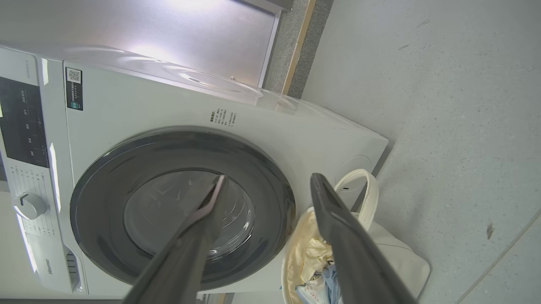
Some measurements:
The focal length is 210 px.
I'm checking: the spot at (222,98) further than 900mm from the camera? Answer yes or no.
No.
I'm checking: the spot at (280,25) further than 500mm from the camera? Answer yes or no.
Yes.
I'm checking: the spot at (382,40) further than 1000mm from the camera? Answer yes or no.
No.
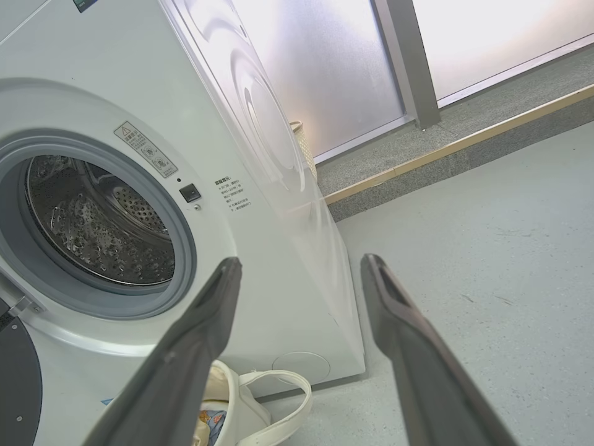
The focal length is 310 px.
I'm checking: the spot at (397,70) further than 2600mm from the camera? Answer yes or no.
No.
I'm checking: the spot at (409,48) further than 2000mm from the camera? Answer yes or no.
No.
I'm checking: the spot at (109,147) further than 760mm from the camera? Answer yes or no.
No.
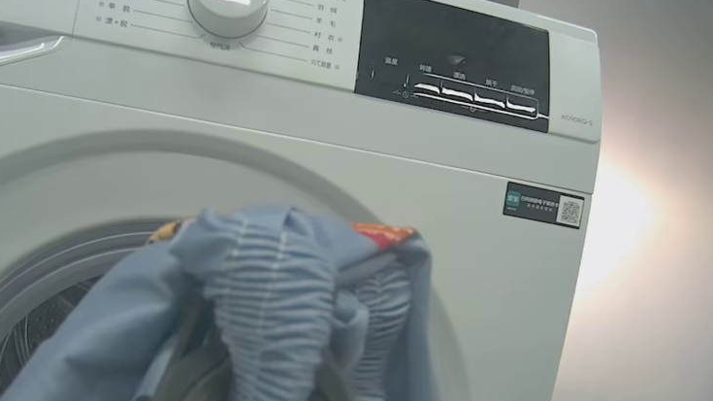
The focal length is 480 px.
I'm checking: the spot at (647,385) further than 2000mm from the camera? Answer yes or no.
No.
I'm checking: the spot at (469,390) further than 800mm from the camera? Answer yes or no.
No.
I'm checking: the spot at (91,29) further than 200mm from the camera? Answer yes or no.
Yes.
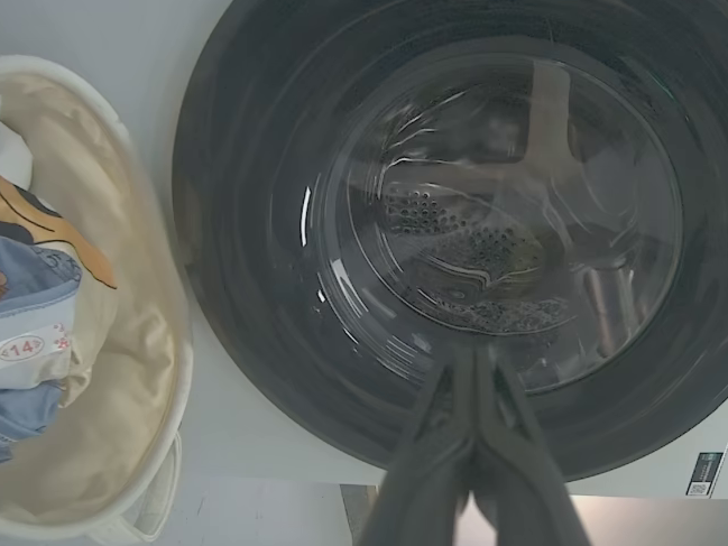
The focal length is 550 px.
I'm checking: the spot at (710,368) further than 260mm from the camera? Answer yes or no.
Yes.
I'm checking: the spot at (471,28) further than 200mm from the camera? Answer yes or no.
Yes.
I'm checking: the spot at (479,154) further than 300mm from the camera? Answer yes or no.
Yes.
